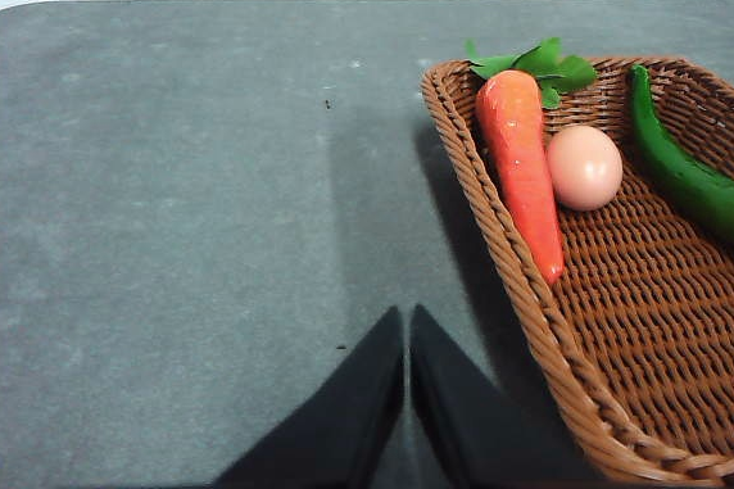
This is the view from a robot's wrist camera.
(1) Between the pale egg located at (x=584, y=161) and the image centre, which has the smaller pixel x-coordinate, the centre or the object? Return JSON.
Solution: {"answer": "the centre"}
(2) For the slowest grab of the pale egg located at (x=584, y=161), should the gripper parked at the right or left edge of the picture be used? Return JSON.
Solution: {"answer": "left"}
